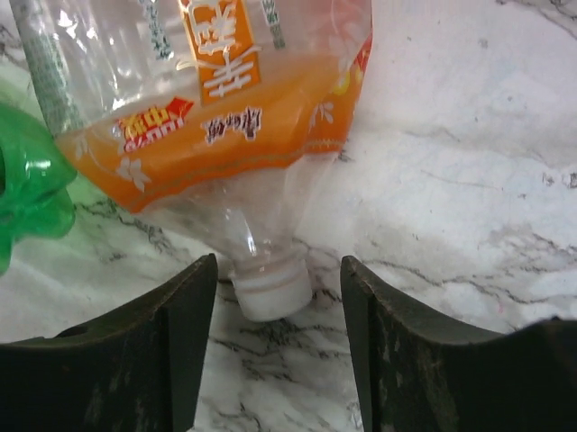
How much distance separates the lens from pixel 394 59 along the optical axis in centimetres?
16.0

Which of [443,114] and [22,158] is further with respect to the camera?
[443,114]

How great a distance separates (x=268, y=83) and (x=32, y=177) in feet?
0.27

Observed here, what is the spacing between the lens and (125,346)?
71 millimetres

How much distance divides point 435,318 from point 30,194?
12.9 cm

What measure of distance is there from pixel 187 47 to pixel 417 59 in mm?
103

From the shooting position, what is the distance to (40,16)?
11.3cm

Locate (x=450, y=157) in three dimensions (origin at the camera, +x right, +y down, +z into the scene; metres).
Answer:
(0.072, -0.028, 0.159)

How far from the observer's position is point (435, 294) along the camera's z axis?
0.16 meters

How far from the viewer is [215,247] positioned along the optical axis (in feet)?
0.45

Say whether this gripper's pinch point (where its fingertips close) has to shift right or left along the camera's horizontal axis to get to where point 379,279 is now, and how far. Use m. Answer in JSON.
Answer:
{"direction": "right", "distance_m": 0.034}

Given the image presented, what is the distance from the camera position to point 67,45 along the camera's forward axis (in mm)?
114

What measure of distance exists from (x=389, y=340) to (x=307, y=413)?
4.15 inches

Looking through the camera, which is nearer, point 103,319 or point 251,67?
point 103,319

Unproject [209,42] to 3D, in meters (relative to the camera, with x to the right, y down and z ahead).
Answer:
(-0.028, -0.060, 0.119)

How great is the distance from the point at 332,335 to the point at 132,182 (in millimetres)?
105

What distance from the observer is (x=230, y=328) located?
15.9cm

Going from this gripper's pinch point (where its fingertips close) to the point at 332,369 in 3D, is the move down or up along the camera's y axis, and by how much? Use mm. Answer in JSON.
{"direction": "down", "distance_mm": 49}

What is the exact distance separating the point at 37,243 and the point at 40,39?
0.298 feet

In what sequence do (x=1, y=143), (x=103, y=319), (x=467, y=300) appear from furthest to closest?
(x=467, y=300)
(x=1, y=143)
(x=103, y=319)

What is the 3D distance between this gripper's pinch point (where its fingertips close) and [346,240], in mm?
34

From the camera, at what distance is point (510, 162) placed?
0.521 ft

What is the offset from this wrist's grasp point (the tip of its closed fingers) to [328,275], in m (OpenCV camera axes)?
(0.023, 0.006, 0.010)

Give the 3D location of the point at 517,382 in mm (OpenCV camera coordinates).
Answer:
(24, 17, 37)

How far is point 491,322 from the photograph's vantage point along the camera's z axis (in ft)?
0.52

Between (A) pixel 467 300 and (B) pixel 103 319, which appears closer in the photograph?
(B) pixel 103 319

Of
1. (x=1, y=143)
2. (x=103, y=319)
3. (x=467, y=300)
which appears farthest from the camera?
(x=467, y=300)
